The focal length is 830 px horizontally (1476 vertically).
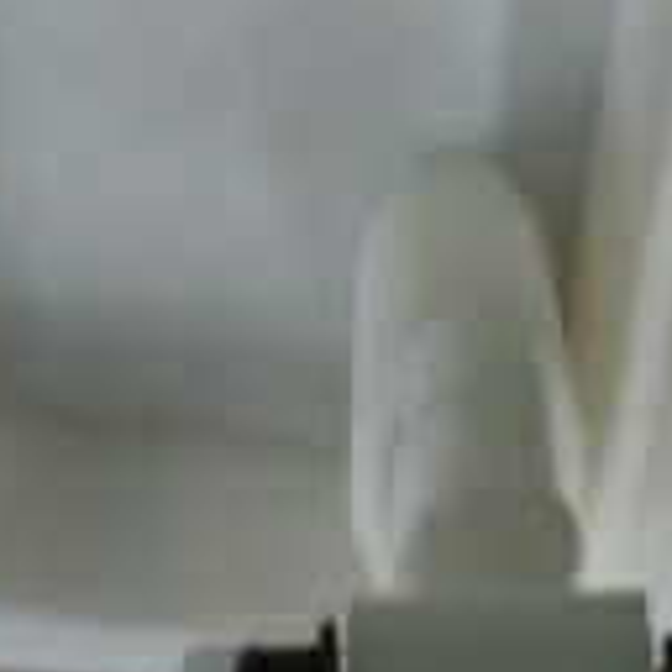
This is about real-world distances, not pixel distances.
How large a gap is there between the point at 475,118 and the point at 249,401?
45 millimetres

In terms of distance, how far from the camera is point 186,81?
12.3 cm

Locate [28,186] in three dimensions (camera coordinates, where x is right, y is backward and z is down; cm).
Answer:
(-4.5, -12.8, -1.2)

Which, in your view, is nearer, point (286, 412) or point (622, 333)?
point (622, 333)

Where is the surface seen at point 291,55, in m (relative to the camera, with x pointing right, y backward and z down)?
(-0.006, -0.121, -0.023)

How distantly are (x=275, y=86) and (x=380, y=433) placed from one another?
43 mm

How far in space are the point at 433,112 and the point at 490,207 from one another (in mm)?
14

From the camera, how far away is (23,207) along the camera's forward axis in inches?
5.09

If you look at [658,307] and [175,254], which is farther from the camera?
[175,254]

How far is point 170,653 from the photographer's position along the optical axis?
12.1 cm

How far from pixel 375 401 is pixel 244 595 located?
0.134 ft

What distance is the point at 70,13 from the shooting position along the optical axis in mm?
120

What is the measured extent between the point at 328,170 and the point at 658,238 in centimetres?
4.9

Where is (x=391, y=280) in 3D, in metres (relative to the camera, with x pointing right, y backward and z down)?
(0.007, -0.102, -0.004)

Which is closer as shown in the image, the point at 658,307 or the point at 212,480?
the point at 658,307

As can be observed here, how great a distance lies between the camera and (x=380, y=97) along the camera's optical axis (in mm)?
122

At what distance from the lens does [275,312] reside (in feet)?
0.44

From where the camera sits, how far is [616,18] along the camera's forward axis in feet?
0.38

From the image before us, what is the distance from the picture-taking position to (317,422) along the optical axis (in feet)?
0.46

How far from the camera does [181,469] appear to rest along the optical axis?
13.6 centimetres

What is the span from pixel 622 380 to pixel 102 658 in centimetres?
7.5
